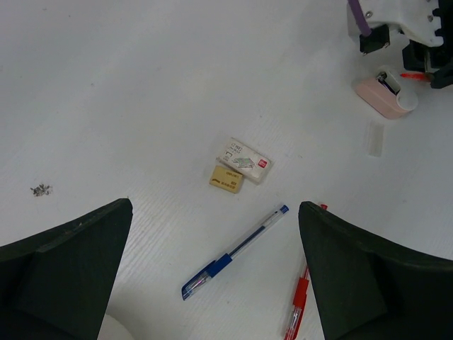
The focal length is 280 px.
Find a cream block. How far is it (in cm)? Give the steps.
Position in the image: (226, 178)
Opposite edges: (212, 173), (240, 186)
Size in pixels = sqrt((240 - 212)^2 + (186 - 173)^2) = 31 px
Actual size: about 3.4 cm
Depth = focal length * actual size / size in pixels = 280 * 3.4 / 31 = 30.7 cm
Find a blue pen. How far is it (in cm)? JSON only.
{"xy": [233, 251], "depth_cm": 29.9}
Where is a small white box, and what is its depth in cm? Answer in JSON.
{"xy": [244, 161], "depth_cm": 30.8}
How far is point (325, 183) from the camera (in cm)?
32.1
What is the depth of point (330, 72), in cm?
35.0
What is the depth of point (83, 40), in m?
0.350
